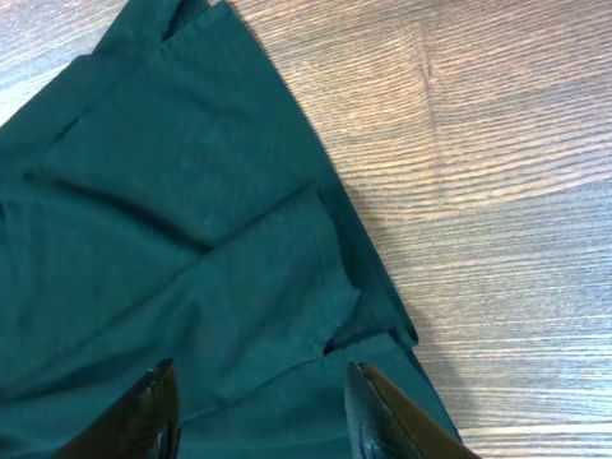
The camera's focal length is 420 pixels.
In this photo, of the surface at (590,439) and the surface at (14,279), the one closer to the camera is the surface at (590,439).
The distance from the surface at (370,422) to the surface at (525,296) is 17.8 cm.
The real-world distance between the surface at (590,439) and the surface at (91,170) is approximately 33.3 cm.
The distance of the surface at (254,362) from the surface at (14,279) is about 19.8 cm.
